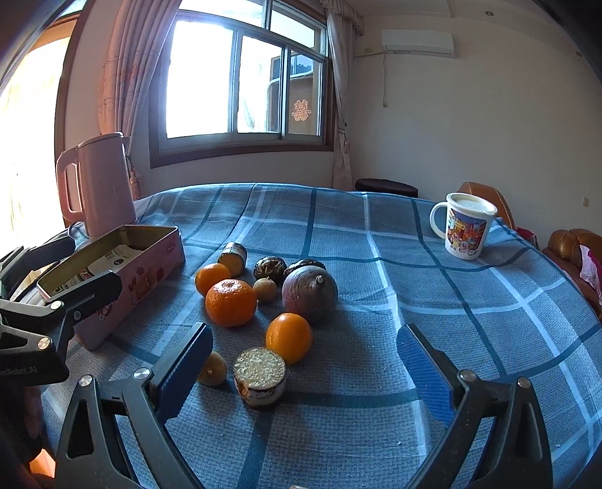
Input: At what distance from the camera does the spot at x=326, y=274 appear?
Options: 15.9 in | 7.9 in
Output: 7.9 in
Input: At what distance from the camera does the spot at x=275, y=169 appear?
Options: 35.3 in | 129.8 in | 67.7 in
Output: 67.7 in
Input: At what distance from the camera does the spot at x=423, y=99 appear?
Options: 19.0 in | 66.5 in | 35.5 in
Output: 66.5 in
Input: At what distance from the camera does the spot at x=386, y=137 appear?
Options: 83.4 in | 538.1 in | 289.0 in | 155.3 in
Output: 83.4 in
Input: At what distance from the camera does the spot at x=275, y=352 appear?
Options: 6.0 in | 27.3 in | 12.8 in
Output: 6.0 in
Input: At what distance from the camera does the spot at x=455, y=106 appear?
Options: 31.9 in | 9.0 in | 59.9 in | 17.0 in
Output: 59.9 in
